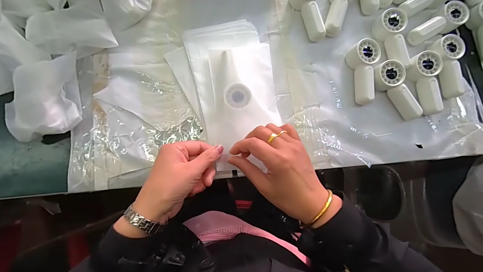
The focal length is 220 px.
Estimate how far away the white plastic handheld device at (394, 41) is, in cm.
40.9
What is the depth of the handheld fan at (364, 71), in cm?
39.4
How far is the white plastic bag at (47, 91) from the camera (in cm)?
34.2
